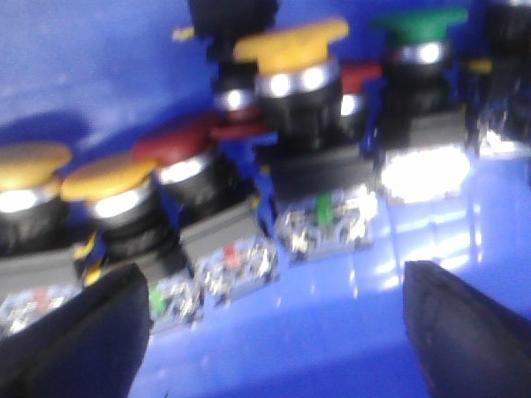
If the green button seen at 420,21 were slid straight up to the top edge of the photo, would it still be in the left half? Format: JSON
Answer: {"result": "no"}
Sweeping the gripper from the image's left edge toward its right edge, which object does it meet first, the yellow button seen at 292,45 or the green button seen at 420,21? Format: JSON
Answer: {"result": "the yellow button"}
If motion from the yellow button seen at 292,45's position to the dark red button seen at 178,142's position continued one more equal step, would it end up to the right or left of the dark red button seen at 178,142? Format: JSON
Answer: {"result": "left"}
Using top-left origin pixel coordinates, which of the green button seen at 420,21 or the dark red button seen at 178,142 has the maximum vertical coordinate? Format: JSON
Answer: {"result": "the dark red button"}
